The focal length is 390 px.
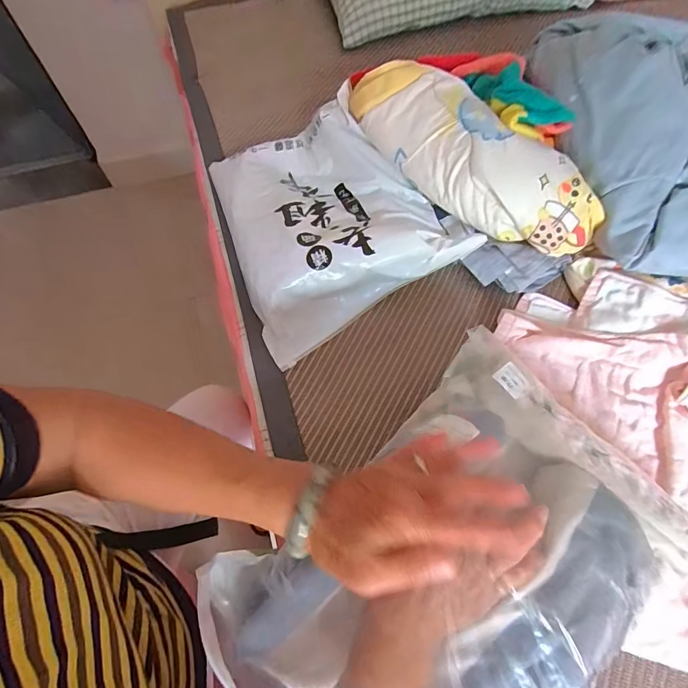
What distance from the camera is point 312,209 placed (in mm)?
595

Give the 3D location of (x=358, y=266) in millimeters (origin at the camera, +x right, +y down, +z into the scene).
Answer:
(19, -106, 540)

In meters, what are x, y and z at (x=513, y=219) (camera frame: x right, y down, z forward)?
(0.225, -0.165, 0.529)

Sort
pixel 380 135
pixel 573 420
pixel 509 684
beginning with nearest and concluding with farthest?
pixel 509 684 < pixel 573 420 < pixel 380 135

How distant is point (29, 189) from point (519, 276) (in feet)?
5.80

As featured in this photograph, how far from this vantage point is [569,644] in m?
0.28

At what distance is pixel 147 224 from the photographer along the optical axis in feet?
5.21

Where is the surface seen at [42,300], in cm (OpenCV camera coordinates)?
(-131.9, -18.8, 166.8)

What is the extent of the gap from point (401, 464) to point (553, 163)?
455 millimetres

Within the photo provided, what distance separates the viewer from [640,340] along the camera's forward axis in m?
0.51

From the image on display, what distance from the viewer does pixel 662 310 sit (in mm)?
516

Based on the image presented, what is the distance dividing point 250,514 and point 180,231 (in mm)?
1590

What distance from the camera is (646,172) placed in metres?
0.50

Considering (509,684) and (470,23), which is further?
(470,23)

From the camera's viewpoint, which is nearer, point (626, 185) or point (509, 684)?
point (509, 684)

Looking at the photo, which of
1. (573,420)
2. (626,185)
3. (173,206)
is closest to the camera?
(573,420)

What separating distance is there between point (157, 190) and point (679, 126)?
1.55m

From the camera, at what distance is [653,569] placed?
1.081 feet

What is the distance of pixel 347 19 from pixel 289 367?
812 millimetres

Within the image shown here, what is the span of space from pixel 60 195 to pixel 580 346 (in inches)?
70.48

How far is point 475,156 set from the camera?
52.5 cm

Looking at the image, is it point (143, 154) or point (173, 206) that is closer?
point (143, 154)

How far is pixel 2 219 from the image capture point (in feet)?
4.76
